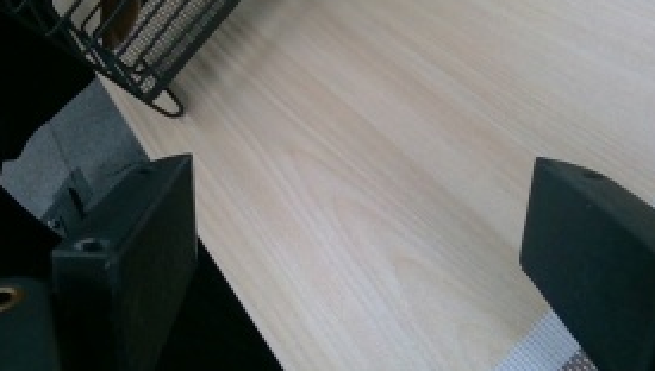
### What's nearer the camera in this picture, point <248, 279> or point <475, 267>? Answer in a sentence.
The closer one is point <475, 267>.

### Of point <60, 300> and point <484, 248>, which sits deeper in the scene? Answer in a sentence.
I'd go with point <484, 248>.

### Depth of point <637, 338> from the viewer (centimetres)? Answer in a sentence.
The camera is 7.5 cm from point <637, 338>.

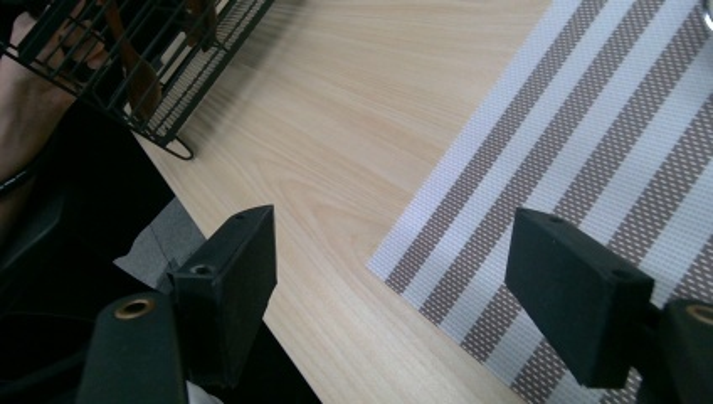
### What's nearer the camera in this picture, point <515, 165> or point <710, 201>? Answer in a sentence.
The closer one is point <710, 201>.

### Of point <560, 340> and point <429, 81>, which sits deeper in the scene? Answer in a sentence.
I'd go with point <429, 81>.

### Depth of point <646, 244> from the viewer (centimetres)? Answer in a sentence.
The camera is 12.6 cm from point <646, 244>.

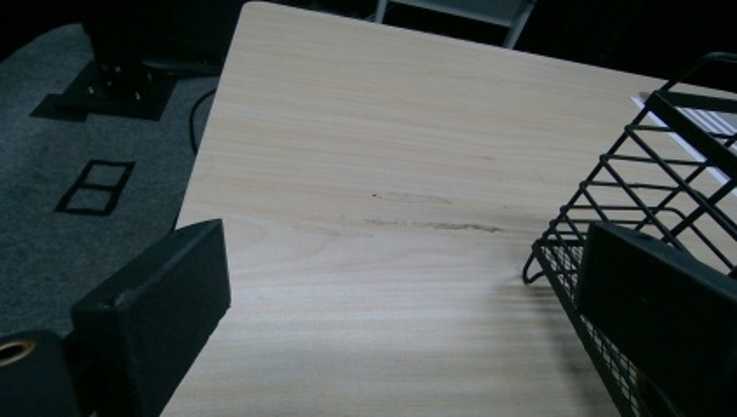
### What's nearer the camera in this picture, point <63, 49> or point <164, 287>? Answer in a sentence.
The closer one is point <164, 287>.

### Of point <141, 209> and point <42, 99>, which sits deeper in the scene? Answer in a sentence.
I'd go with point <42, 99>.

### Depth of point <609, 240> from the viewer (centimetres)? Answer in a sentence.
The camera is 8.2 cm from point <609, 240>.

